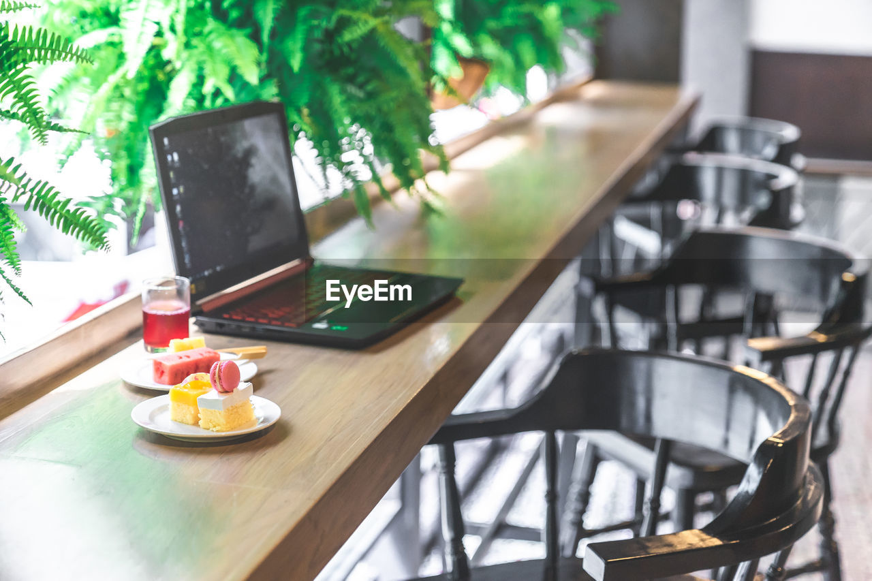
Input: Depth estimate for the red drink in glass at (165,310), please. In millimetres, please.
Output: 1917 millimetres
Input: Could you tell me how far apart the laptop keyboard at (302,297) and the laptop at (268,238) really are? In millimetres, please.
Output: 114 millimetres
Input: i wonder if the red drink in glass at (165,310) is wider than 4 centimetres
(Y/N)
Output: Y
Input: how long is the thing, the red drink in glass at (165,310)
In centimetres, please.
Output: 9.7 centimetres
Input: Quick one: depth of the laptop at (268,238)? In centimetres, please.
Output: 217.2 centimetres
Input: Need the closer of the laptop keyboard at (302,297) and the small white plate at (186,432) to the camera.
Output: the small white plate
